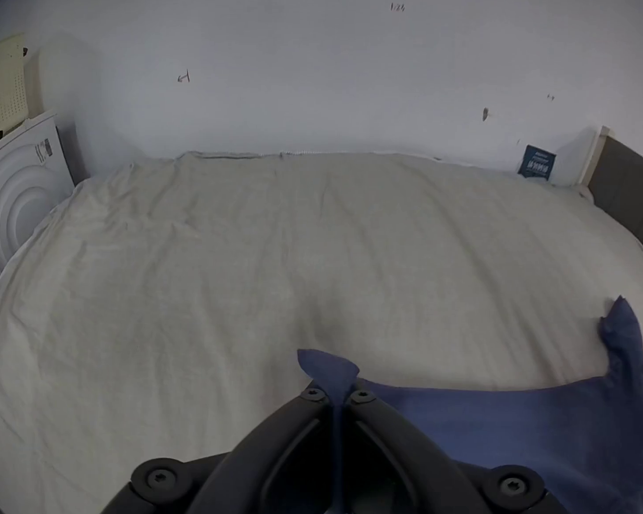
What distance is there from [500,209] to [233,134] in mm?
803

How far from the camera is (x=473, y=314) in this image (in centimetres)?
25.8

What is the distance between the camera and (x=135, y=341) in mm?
227

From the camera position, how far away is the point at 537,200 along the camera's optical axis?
52.5cm

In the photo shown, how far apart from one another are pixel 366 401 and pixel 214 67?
0.893m

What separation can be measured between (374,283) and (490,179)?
59.4 centimetres

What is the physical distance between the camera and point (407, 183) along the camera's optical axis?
0.529 meters

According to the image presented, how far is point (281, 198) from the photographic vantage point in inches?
18.13

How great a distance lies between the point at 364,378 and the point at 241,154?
2.268ft

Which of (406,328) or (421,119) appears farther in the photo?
(421,119)

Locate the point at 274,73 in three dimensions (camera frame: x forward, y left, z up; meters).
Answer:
(0.615, 0.148, 0.545)

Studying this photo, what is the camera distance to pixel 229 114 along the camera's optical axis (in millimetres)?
699

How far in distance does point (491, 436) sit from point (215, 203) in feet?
1.738

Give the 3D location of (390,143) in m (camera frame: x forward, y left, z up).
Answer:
(0.743, -0.219, 0.372)

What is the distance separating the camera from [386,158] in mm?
663

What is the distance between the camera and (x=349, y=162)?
0.616m

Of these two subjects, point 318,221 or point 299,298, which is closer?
point 299,298

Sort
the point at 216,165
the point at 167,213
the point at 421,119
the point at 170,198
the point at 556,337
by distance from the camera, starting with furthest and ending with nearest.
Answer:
the point at 421,119 → the point at 216,165 → the point at 170,198 → the point at 167,213 → the point at 556,337

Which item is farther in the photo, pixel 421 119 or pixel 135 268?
pixel 421 119

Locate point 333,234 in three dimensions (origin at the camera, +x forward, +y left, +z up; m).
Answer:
(0.372, -0.018, 0.033)

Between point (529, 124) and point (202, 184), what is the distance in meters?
1.063

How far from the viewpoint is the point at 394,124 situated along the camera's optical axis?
0.700 metres

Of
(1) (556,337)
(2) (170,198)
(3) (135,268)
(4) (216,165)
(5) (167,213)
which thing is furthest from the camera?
(4) (216,165)
